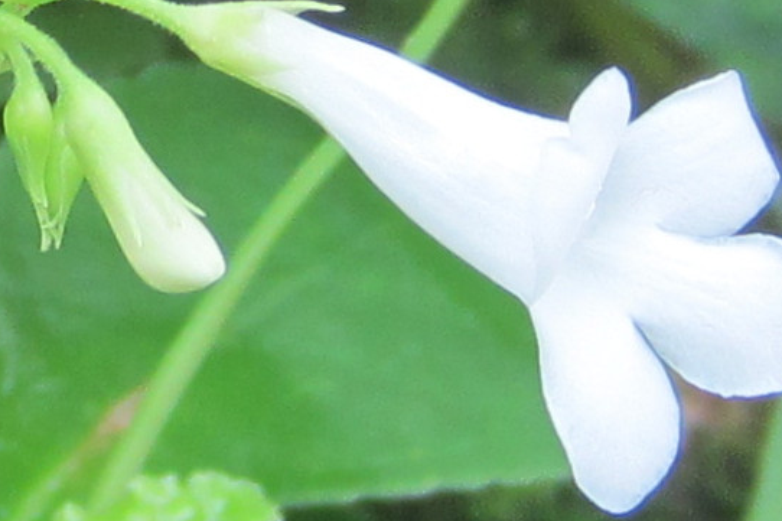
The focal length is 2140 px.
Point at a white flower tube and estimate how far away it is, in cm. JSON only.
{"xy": [569, 230], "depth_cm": 10.0}
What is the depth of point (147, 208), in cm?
10.2
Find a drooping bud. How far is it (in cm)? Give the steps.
Location: (136, 194)
Opposite edges: (64, 84), (198, 287)
Apparent span = √((198 - 64)² + (287 - 84)²) = 243 px
Physical span ≈ 1.2 cm
Depth = focal length × physical span / apparent span = 2140 × 1.2 / 243 = 10.6 cm
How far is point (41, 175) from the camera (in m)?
0.103
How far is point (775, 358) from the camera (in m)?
0.109
